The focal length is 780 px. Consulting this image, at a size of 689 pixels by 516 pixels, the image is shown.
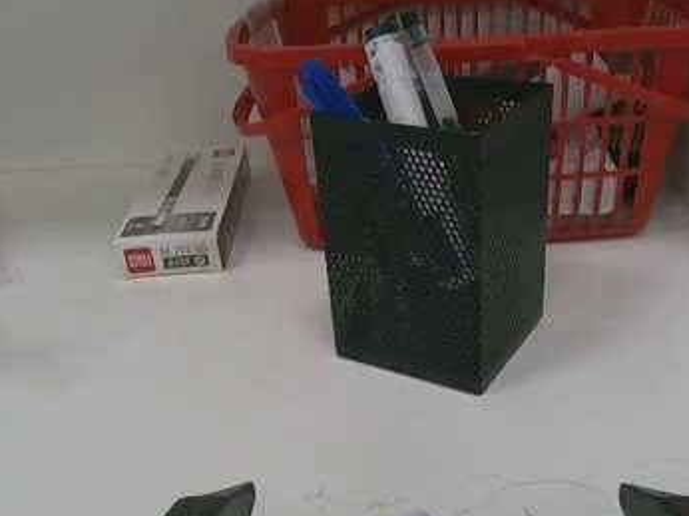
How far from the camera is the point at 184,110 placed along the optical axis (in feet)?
1.909

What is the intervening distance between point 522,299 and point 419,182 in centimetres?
8.3

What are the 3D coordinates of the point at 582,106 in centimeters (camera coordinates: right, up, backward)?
(11.8, 7.4, -38.3)

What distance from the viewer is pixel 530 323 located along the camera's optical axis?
1.137 ft

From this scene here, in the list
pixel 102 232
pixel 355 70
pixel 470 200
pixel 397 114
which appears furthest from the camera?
pixel 102 232

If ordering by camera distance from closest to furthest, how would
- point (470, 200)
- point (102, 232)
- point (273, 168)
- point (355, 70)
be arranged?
point (470, 200) < point (355, 70) < point (102, 232) < point (273, 168)

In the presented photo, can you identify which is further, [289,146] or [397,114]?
[289,146]

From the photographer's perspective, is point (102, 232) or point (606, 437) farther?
point (102, 232)

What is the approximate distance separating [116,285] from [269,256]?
0.275 feet

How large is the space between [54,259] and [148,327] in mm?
111

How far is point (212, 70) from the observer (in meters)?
0.566

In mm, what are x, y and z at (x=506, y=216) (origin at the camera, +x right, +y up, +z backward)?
(63, 16, -298)

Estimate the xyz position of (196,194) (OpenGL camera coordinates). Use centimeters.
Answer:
(-8.7, 3.7, -47.5)

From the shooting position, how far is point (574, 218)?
16.38 inches

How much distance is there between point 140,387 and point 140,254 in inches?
4.23

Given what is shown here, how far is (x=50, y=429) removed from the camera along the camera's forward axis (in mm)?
319

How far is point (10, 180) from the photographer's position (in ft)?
1.953

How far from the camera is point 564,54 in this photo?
36.1cm

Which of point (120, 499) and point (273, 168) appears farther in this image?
point (273, 168)

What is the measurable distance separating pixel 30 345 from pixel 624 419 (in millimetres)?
273

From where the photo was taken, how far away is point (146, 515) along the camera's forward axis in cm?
27.0

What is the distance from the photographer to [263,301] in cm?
39.8

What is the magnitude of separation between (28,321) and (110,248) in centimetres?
8.3
